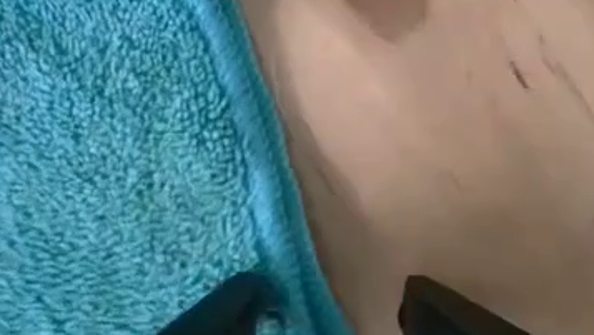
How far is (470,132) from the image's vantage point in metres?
0.10

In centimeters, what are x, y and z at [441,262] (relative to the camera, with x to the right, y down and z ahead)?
(2.7, 1.8, 10.0)

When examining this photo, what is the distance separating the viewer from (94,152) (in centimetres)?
12.0

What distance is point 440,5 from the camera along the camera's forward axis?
0.10 m

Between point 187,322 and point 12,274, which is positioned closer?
point 187,322

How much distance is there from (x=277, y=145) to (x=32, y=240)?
0.06 metres

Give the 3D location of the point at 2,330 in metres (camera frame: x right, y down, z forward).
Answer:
(-0.067, 0.037, 0.118)

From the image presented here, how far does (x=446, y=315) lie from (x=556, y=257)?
27 millimetres

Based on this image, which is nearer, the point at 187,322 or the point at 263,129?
the point at 187,322

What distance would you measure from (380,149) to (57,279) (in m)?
0.08

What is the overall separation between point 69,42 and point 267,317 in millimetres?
74

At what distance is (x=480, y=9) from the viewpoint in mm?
99

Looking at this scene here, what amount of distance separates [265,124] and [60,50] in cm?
4.9

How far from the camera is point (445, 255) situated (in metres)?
0.10

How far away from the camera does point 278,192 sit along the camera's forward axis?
11.1 cm

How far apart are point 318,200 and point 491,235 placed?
3.4cm

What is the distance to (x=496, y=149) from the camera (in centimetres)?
9.8

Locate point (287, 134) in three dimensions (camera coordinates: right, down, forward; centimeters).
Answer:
(-0.2, -0.7, 11.2)

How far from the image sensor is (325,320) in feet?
0.36

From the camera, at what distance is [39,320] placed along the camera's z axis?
0.384 feet
